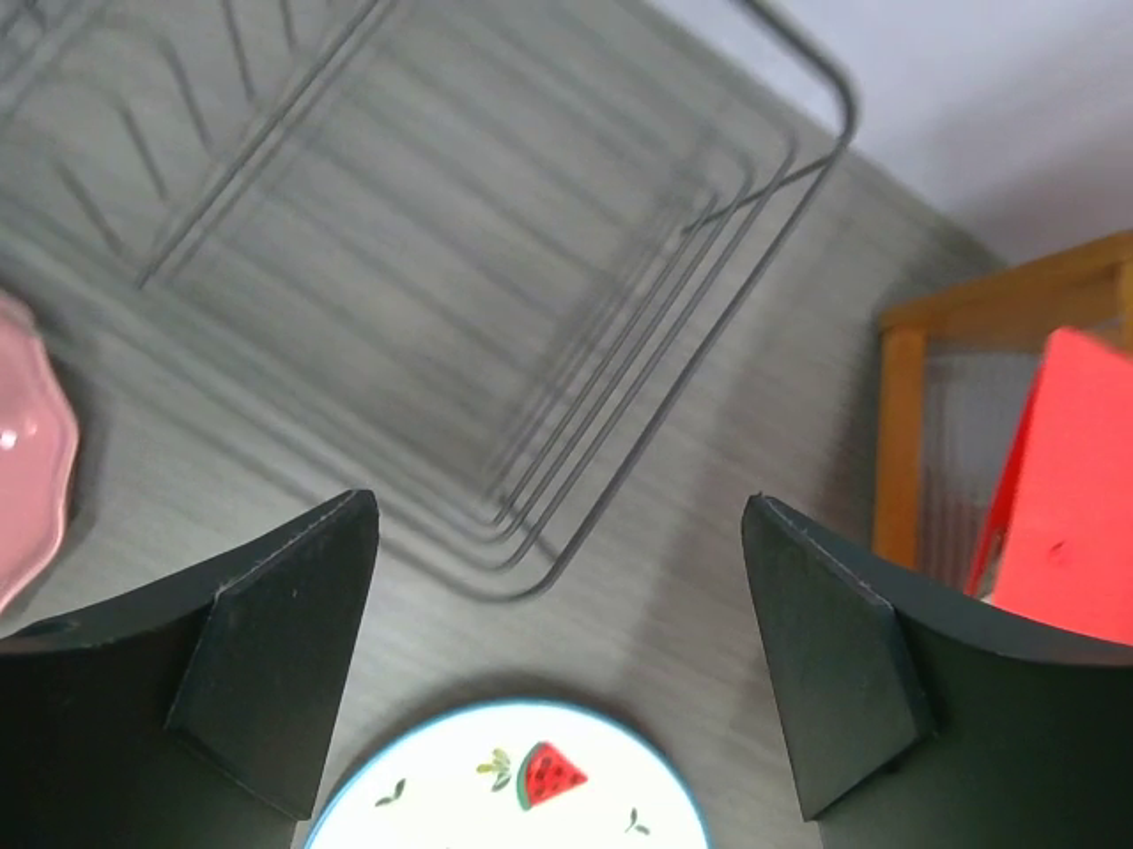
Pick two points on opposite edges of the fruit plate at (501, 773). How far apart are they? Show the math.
Actual size ≈ 15.7 cm
Opposite edges: (354, 774), (677, 774)
Size in the image = 677 − 354 = 323 px
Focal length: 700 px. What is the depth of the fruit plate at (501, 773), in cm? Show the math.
Distance = focal length × actual size ÷ size in the image = 700 × 15.7 ÷ 323 = 34.0 cm
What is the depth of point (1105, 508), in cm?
22.9
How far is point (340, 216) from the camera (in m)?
0.343
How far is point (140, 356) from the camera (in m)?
0.321
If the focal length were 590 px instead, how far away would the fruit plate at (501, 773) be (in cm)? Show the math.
Distance = focal length × actual size ÷ size in the image = 590 × 15.7 ÷ 323 = 28.7 cm
